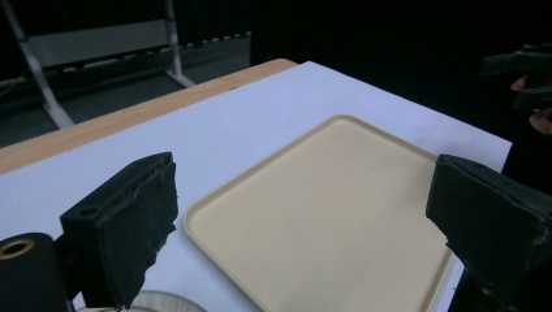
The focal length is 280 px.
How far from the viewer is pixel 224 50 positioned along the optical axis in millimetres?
2465

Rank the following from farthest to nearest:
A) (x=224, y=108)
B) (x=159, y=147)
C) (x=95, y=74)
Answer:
(x=95, y=74) → (x=224, y=108) → (x=159, y=147)

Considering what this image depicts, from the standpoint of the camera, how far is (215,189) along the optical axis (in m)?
0.363

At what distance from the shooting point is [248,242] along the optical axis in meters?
0.318

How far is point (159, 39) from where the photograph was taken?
6.034ft

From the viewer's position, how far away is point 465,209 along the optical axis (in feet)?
0.252

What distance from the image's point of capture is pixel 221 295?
27.2 centimetres

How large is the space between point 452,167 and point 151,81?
2.083m

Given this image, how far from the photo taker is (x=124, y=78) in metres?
1.889

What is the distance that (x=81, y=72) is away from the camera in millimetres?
1896

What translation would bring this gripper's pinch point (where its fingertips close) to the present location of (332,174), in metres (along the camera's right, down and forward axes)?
(0.076, 0.022, 0.311)

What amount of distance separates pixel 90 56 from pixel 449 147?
6.073 ft

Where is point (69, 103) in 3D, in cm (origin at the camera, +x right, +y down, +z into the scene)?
(-117.7, -30.1, 160.5)

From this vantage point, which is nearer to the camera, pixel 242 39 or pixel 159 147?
pixel 159 147

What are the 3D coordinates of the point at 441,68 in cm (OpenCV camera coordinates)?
(51.0, -26.7, 85.3)

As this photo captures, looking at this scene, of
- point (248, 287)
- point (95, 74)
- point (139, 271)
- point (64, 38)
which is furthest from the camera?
point (95, 74)

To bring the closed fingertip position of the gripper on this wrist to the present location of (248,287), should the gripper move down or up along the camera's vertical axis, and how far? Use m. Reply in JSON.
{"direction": "down", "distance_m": 0.125}

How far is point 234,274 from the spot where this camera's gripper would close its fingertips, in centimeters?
21.5

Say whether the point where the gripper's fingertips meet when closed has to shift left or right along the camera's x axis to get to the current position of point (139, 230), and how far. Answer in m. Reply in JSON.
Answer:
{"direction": "left", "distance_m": 0.045}

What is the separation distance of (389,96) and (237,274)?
0.544 metres

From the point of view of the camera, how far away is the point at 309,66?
0.752m

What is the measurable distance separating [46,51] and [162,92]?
59.5 centimetres

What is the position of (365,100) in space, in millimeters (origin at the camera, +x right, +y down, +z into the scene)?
(202, -123, 628)

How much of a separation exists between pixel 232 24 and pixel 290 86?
7.338ft

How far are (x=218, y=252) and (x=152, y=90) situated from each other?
1738mm
